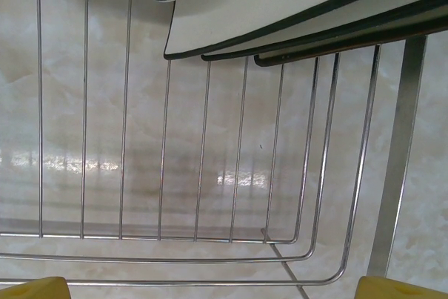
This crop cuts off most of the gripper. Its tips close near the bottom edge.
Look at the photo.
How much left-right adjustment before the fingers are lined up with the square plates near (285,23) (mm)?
The lateral offset of the square plates near (285,23) from the gripper fingertips is 33 millimeters to the right.
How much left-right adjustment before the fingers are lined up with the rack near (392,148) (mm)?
The lateral offset of the rack near (392,148) from the gripper fingertips is 106 millimeters to the right.
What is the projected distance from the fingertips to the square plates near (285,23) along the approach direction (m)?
The approach depth from the fingertips to the square plates near (285,23) is about 0.078 meters.
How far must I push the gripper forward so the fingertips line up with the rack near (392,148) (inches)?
The along-axis distance from the fingertips to the rack near (392,148) works out to 3.6 inches.
